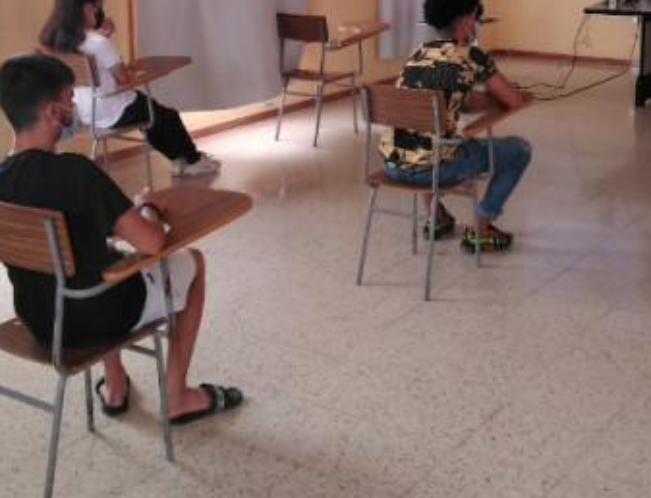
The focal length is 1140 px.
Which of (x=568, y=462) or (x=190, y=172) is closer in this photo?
(x=568, y=462)

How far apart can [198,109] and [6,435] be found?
3593 mm

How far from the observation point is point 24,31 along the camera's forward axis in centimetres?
567

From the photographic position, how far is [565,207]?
17.4ft

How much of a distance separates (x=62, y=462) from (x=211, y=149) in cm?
380

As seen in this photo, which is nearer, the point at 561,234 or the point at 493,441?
the point at 493,441

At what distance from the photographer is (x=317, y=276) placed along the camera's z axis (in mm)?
4455

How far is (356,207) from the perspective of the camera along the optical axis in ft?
17.7

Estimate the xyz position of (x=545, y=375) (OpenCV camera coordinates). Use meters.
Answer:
(0.68, 0.39, 3.52)

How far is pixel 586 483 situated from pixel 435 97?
1562 mm

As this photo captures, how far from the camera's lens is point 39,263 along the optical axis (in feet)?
8.46

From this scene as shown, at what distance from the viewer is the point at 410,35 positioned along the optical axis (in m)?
8.66

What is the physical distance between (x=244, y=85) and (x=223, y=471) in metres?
4.00

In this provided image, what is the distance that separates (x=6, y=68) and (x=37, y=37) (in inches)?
127

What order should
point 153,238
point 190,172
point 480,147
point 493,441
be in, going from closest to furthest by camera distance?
point 153,238
point 493,441
point 480,147
point 190,172

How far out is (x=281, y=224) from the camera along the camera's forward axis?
5.16m

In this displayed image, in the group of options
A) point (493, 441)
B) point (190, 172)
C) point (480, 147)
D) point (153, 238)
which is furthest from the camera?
point (190, 172)

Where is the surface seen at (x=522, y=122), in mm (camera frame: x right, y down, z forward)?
(1248, -801, 7132)

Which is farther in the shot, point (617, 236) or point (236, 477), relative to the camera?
point (617, 236)

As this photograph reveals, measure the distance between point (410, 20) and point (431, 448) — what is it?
5979 mm

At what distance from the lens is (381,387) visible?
348 centimetres

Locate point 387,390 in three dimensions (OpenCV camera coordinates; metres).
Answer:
(0.19, 0.43, 3.45)

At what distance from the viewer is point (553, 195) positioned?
5493mm
